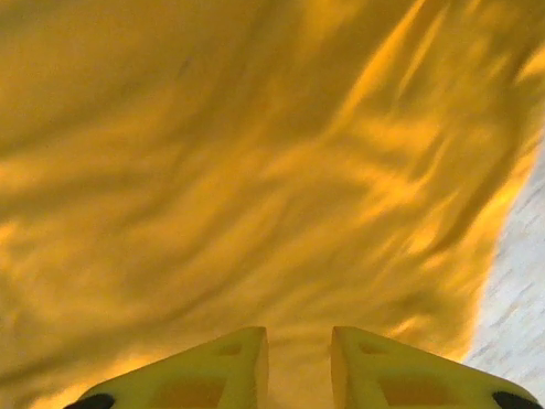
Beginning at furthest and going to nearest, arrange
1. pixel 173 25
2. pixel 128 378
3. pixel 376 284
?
pixel 376 284, pixel 173 25, pixel 128 378

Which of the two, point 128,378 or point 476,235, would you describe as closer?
point 128,378

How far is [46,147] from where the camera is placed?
0.555ft

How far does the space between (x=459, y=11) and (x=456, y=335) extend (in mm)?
133

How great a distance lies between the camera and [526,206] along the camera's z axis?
0.568 ft

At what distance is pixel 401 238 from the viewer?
0.568 feet

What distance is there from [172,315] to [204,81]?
0.096 metres

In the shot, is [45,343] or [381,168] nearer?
[381,168]

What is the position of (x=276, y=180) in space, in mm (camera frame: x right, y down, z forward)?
(2, -9, 167)

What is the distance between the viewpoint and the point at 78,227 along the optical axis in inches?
6.90

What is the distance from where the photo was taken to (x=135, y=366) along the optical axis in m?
0.189

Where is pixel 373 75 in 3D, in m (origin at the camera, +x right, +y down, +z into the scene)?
(0.038, -0.049, 0.161)

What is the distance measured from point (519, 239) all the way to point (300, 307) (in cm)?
9.6

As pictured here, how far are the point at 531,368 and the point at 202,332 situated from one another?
5.78 inches

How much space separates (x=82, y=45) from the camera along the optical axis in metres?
0.161

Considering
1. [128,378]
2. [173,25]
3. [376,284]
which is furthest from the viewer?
[376,284]

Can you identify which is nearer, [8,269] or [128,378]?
[128,378]

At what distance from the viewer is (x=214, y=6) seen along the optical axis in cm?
15.6

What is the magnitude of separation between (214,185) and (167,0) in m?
0.070

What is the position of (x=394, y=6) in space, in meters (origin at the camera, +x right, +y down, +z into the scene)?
(0.046, -0.075, 0.157)

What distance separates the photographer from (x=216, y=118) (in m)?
0.165

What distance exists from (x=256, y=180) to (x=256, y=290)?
0.046 meters

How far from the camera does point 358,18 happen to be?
0.521 feet
